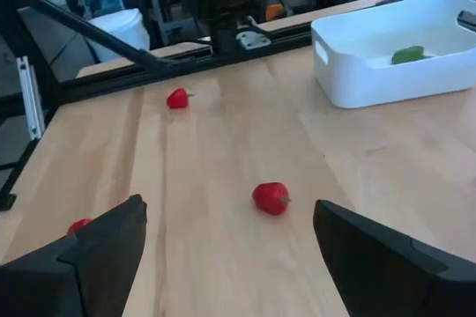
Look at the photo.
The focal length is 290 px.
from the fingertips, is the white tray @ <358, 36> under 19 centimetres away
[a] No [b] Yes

a

